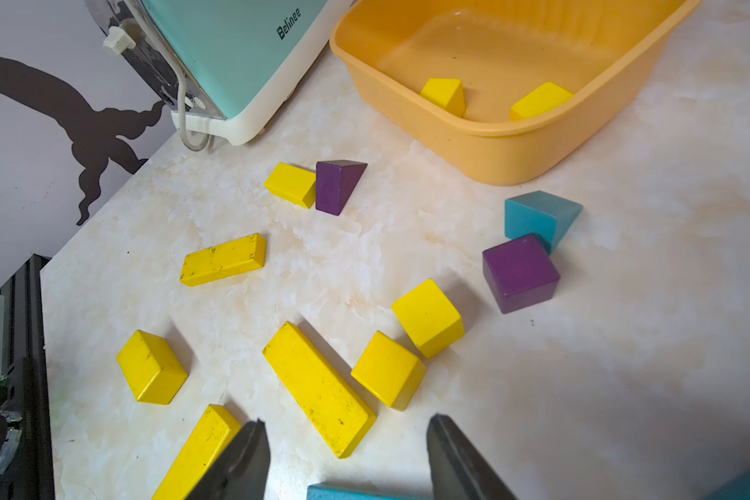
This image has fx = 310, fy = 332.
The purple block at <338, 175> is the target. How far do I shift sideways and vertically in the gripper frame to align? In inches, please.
Left by 0.4 inches, then up by 1.3 inches.
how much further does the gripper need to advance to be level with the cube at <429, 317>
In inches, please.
3.3 inches.
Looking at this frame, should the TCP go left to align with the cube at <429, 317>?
No.
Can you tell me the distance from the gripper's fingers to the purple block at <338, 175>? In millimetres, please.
209 millimetres.
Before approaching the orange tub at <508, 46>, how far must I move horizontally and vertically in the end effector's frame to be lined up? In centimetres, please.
Right by 14.6 centimetres, then up by 12.8 centimetres.
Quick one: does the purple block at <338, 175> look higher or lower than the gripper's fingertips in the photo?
Higher.
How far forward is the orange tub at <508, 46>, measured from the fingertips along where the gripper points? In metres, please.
0.272 metres.
